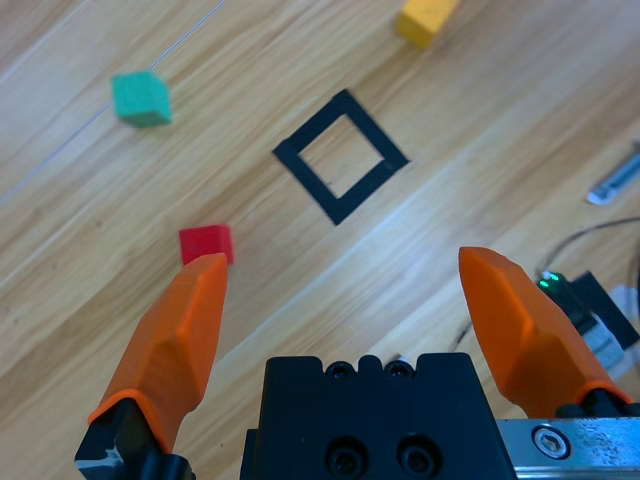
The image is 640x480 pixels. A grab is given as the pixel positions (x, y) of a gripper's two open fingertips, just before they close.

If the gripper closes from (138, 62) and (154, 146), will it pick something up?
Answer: Yes

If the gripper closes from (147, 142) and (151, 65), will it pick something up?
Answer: Yes

